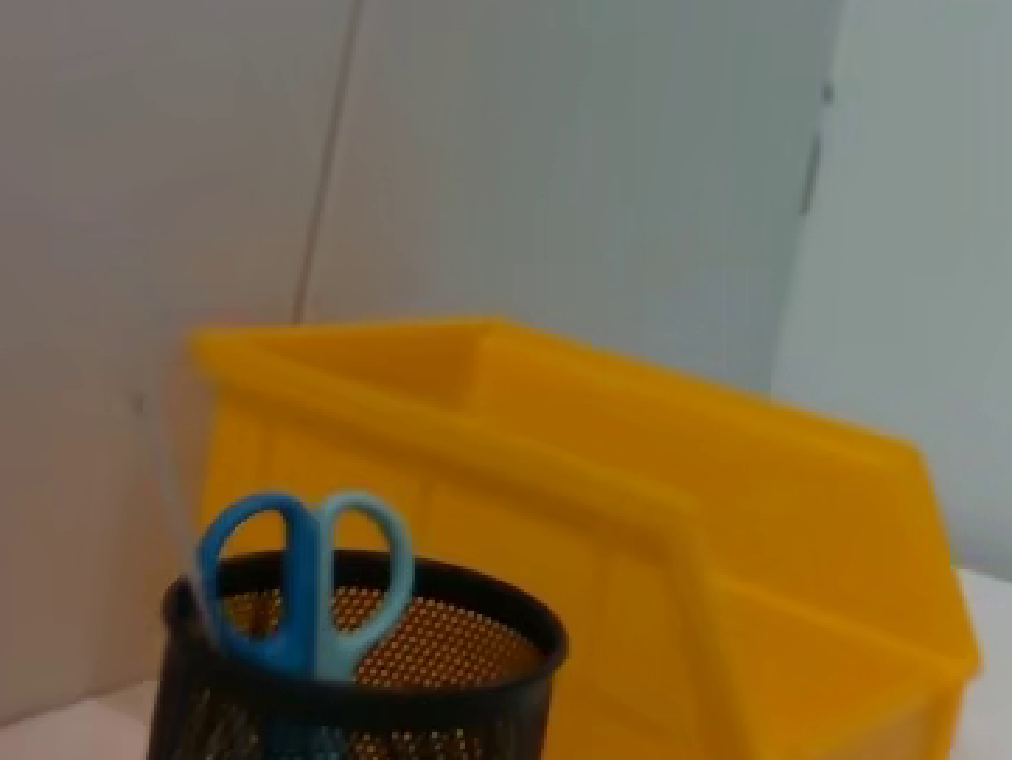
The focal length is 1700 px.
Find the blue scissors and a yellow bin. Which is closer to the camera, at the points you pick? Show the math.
Blue scissors: pixel (306, 649), depth ≈ 36.6 cm
Yellow bin: pixel (735, 551), depth ≈ 56.6 cm
Comparison: 36.6 < 56.6
Closer: blue scissors
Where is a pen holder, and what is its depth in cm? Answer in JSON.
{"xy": [424, 747], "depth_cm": 32.4}
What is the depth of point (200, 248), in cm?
53.6
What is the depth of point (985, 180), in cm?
89.6
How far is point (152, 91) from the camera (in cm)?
50.6
